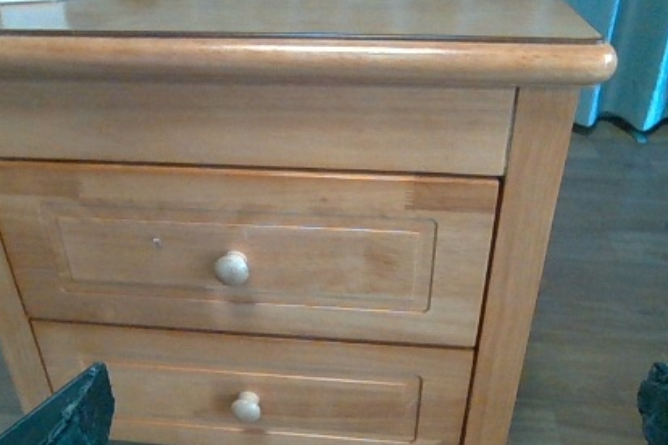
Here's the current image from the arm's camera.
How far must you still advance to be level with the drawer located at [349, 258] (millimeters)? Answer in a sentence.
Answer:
In the gripper's forward direction, the gap from the tips to the drawer located at [349, 258] measures 323 millimeters.
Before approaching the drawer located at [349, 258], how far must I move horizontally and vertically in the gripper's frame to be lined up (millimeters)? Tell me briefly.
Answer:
Go 17 millimeters to the right and 181 millimeters down.
